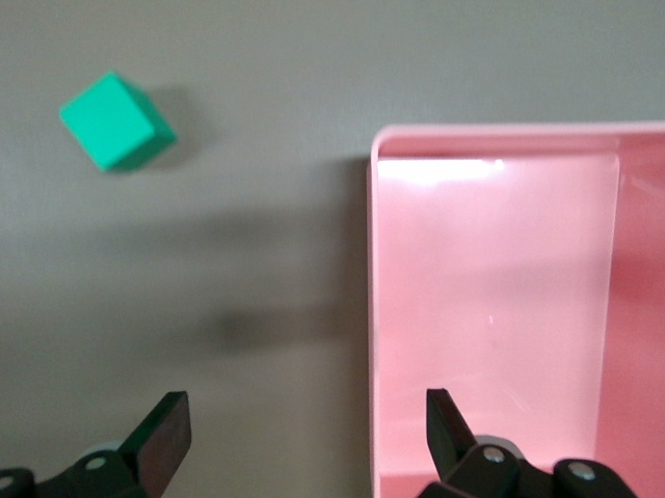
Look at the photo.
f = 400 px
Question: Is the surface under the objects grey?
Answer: Yes, it's grey.

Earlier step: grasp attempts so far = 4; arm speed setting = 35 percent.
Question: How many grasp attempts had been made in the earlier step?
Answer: There had been 4 grasp attempts.

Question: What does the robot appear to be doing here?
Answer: Probably putting a block in a bin

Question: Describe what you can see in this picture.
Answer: A green cube sits on a grey surface to the left of an empty pink bin, with two black gripper fingers reaching in from the bottom edge.

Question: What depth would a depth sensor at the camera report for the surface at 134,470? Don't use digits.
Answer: eleven centimetres

